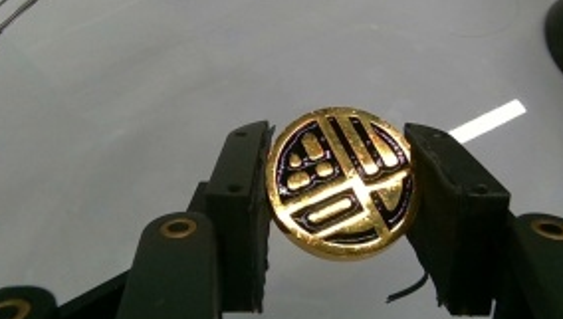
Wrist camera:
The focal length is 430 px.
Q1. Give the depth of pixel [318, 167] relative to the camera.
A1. Pixel [318, 167] sits about 9.3 cm away.

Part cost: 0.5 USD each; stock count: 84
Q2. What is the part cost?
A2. The part costs 0.5 USD each.

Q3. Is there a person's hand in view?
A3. No, none is visible.

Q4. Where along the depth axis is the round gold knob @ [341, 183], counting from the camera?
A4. The camera is 9.1 cm from the round gold knob @ [341, 183].

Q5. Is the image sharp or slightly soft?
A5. Slightly soft and grainy

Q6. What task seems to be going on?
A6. The gripper seems to be holding or picking up a round patterned object.

